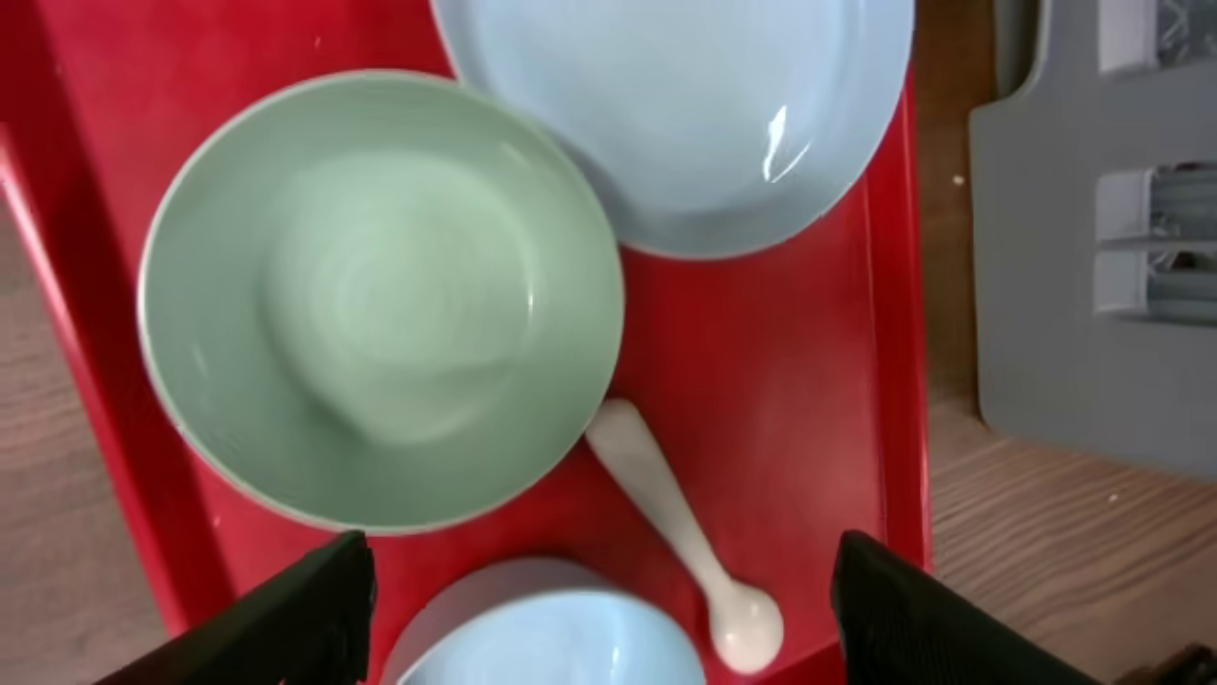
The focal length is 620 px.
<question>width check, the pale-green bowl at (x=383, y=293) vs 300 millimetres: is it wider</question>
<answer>No.</answer>
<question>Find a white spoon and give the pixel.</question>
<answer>(x=666, y=514)</answer>
